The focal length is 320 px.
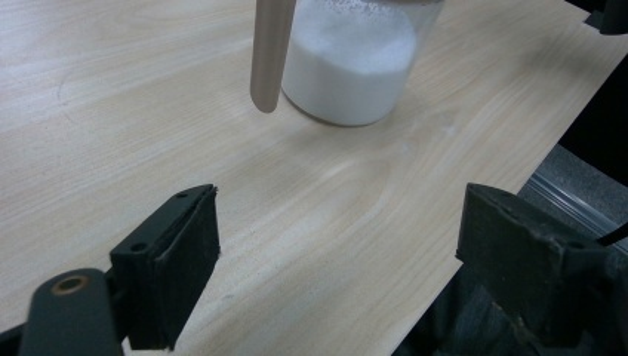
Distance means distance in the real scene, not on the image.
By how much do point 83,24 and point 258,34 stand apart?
0.518ft

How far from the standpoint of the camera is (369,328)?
0.130 meters

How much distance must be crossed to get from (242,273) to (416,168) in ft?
0.374

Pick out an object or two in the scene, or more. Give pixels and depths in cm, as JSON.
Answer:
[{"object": "jug", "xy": [348, 63], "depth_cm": 16.3}]

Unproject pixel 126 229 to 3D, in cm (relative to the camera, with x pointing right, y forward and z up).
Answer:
(-8.0, 13.6, -2.2)

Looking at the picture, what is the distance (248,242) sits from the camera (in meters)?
0.143

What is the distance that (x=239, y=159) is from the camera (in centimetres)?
16.9

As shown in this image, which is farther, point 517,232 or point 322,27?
point 322,27

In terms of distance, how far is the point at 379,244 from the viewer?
154mm

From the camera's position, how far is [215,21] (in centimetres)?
24.1

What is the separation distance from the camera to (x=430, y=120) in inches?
8.48

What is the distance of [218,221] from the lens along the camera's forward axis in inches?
5.77

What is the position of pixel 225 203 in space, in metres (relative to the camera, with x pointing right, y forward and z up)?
(-0.042, 0.152, -0.012)

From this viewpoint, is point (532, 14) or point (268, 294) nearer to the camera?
point (268, 294)

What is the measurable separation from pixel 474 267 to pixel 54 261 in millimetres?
148

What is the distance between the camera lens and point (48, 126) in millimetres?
161

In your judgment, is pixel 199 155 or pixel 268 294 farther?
pixel 199 155
